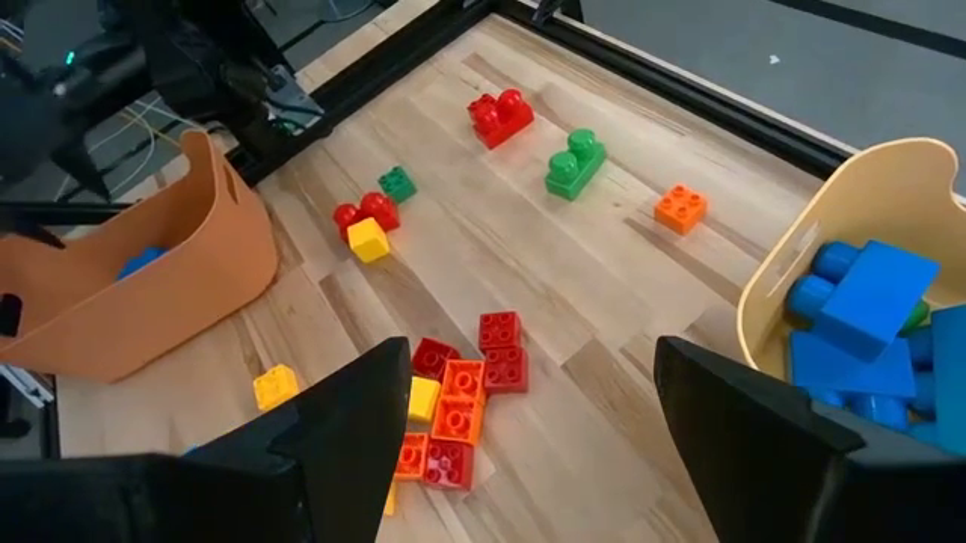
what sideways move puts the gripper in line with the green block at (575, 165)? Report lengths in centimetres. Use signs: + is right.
6.7
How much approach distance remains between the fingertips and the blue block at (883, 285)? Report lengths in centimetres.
17.5
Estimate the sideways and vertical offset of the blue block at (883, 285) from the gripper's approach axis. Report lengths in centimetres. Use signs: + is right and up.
22.5, -5.4
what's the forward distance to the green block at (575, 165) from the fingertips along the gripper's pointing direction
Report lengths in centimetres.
37.5
